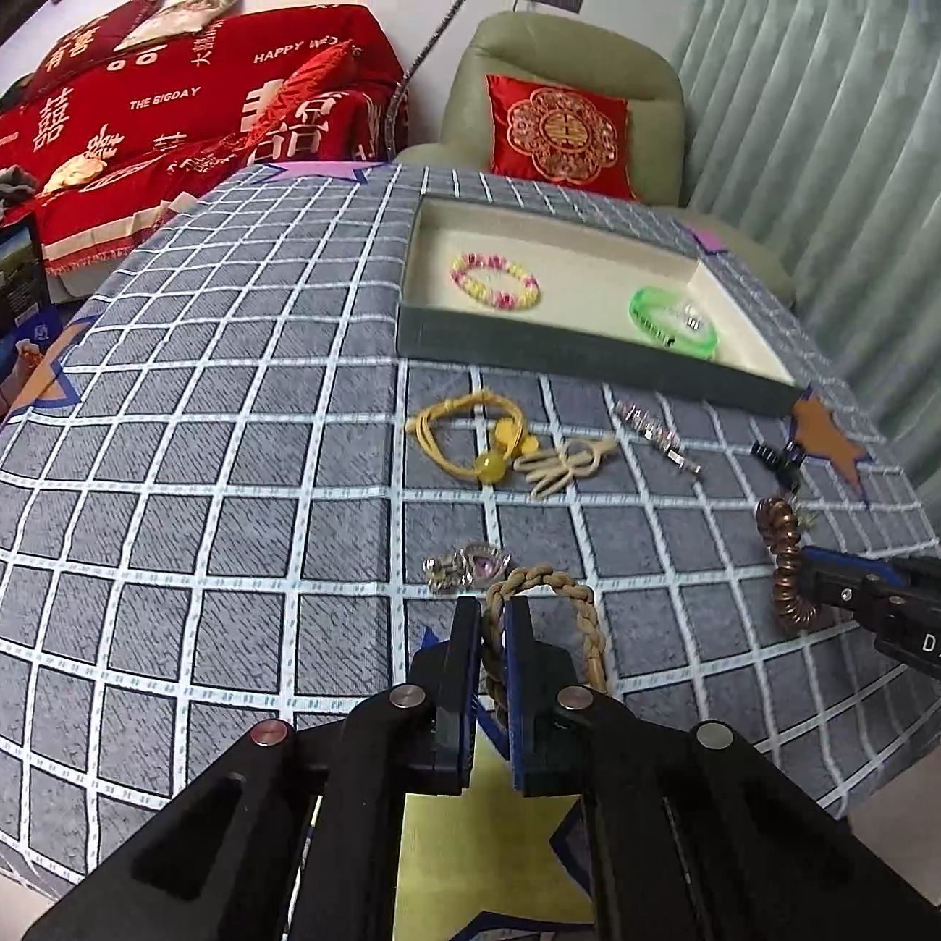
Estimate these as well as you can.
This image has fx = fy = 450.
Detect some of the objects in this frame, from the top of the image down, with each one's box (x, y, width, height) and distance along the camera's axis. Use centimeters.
red cushion: [487, 75, 149, 125], 88.2 cm
shallow rectangular box: [397, 196, 404, 221], 29.2 cm
pink yellow bead bracelet: [450, 253, 91, 58], 29.0 cm
green bracelet: [629, 287, 89, 73], 30.9 cm
yellow cord bracelet: [405, 389, 123, 95], 19.5 cm
silver hair clip: [614, 400, 87, 76], 24.4 cm
beige hair tie: [513, 435, 104, 64], 20.7 cm
silver hair clip: [422, 542, 88, 51], 17.3 cm

